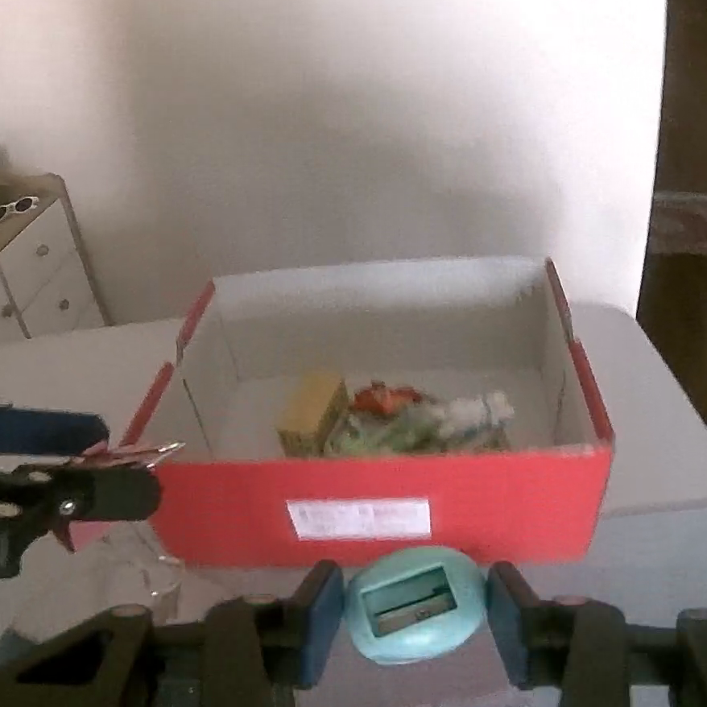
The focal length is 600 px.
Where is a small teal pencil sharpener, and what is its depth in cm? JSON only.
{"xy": [414, 606], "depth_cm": 13.6}
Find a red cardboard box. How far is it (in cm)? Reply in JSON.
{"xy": [440, 326], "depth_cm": 47.5}
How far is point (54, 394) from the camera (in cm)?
53.0
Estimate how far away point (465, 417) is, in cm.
37.6
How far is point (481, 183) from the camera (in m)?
1.121
